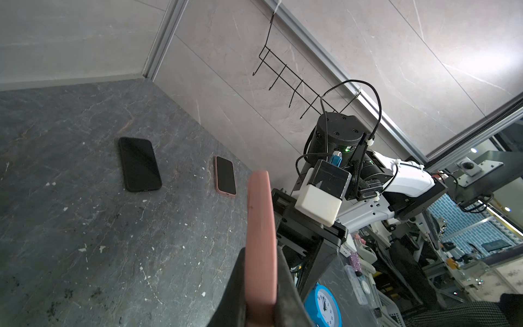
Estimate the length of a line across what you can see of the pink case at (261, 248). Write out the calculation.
Real size ≈ 1.1 cm
Edges: (245, 248), (276, 248)
Apparent size = 276 - 245 = 31 px
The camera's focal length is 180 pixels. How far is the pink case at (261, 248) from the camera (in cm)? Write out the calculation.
Depth = focal length × real size / apparent size = 180 × 1.1 / 31 = 6.4 cm
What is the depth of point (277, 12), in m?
0.58
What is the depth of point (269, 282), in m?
0.06
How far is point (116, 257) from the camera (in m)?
0.32
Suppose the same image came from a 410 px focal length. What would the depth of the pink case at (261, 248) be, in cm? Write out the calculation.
Depth = focal length × real size / apparent size = 410 × 1.1 / 31 = 14.5 cm
